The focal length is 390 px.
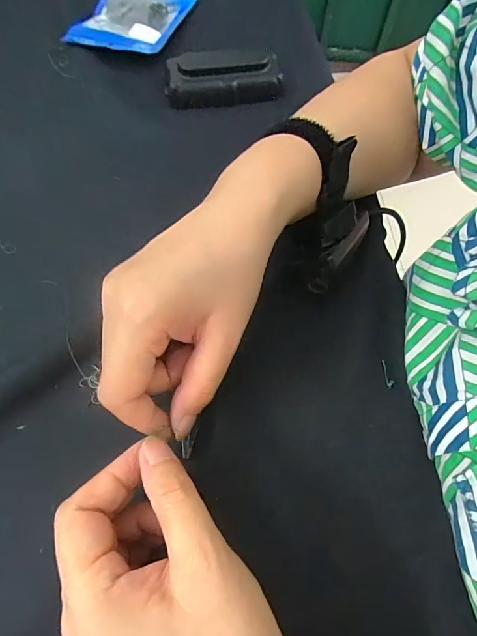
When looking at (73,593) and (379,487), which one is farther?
(379,487)

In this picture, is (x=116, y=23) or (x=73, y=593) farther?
(x=116, y=23)

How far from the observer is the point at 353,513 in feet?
0.749

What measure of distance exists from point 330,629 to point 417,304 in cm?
19.1

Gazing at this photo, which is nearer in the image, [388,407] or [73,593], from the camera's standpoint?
[73,593]

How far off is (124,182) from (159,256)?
29.8cm

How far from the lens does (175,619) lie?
0.431 feet

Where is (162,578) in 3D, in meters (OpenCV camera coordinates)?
(-0.030, 0.102, 0.144)

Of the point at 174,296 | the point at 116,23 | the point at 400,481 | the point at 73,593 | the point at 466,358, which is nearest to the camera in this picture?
the point at 73,593

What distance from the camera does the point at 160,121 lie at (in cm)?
38.2

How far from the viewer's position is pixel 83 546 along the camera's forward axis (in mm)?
147

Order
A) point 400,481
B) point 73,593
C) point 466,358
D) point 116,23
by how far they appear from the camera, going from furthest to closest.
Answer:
point 116,23 > point 400,481 > point 466,358 > point 73,593

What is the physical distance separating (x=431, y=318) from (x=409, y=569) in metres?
0.145

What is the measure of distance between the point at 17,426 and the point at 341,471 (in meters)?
0.205

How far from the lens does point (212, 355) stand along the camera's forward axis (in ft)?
0.631

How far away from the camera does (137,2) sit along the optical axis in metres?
0.440

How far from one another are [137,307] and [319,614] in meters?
0.192

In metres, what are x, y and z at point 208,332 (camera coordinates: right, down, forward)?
(-0.015, 0.007, 0.190)

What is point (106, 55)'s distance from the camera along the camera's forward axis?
396 mm

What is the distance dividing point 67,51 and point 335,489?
47.7 cm

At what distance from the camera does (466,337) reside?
0.206m

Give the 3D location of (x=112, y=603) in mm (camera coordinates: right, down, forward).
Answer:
(-45, 103, 132)

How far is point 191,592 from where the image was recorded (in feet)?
0.447
